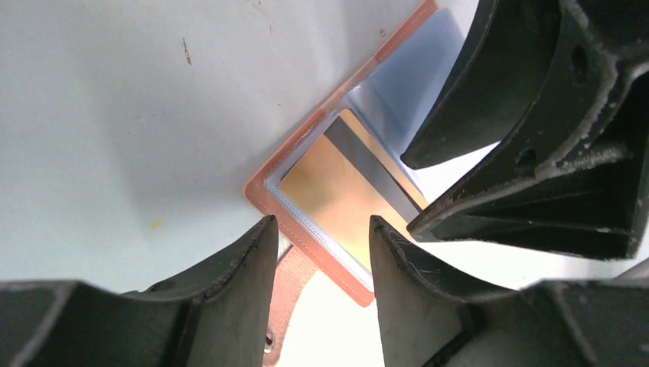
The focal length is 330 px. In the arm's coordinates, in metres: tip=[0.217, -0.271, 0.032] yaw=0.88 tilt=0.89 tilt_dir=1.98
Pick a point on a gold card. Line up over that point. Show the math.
Gold card: at (345, 183)
Spot straight below the gripper: (300, 214)
Offset right in the image: about 0.023 m
Offset up in the image: about 0.016 m
Image right, in the arm's axes = (cos(yaw), sin(yaw)) = (cos(0.88), sin(0.88)) = (0.637, 0.771)
Image up, in the arm's axes = (-sin(yaw), cos(yaw)) = (-0.771, 0.637)
Move = offset right * image right + offset up * image up = 0.023 * (0.637, 0.771) + 0.016 * (-0.771, 0.637) = (0.002, 0.028) m
Target = tip + move = (0.217, -0.271) + (0.002, 0.028) = (0.219, -0.243) m
Length of the move = sqrt(0.002^2 + 0.028^2) = 0.028 m
Lined up before moving (within 0.02 m)? 0.028 >= 0.02, so no
